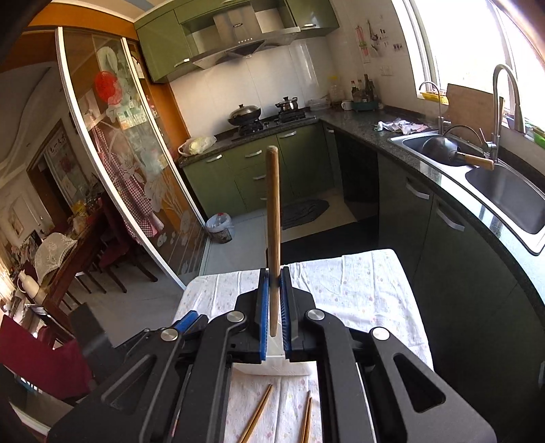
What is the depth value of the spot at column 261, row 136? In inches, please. 63.7 inches
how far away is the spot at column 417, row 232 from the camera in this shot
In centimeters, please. 68.5 centimeters
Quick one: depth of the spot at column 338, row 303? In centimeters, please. 41.3 centimeters
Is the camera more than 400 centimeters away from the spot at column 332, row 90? no
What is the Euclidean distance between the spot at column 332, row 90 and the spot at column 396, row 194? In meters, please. 1.622 meters
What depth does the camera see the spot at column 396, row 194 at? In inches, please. 31.0 inches
